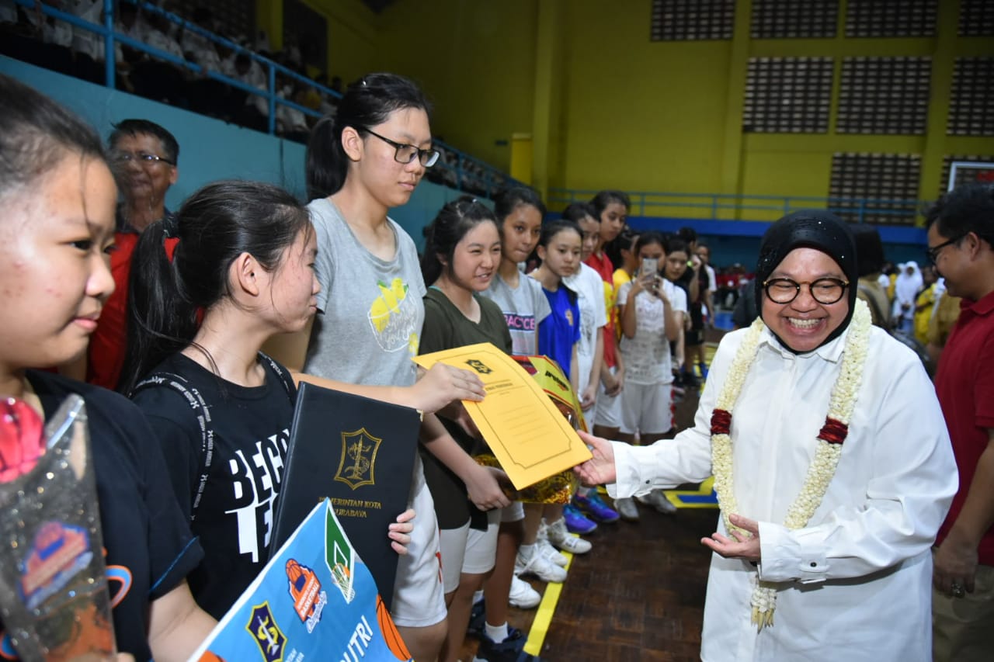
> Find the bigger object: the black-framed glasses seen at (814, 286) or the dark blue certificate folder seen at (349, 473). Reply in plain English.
Looking at the black-framed glasses seen at (814, 286) and the dark blue certificate folder seen at (349, 473), the one that is larger in reality is the dark blue certificate folder.
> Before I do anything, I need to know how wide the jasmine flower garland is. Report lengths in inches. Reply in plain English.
Width-wise, the jasmine flower garland comes in at 8.8 inches.
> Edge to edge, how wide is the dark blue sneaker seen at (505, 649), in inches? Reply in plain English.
The breadth of the dark blue sneaker seen at (505, 649) is about 3.4 inches.
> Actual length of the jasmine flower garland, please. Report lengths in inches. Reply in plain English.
Along its longest axis, the jasmine flower garland measures 22.2 inches.
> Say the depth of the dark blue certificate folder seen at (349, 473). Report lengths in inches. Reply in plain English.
The camera depth at the dark blue certificate folder seen at (349, 473) is 40.9 inches.
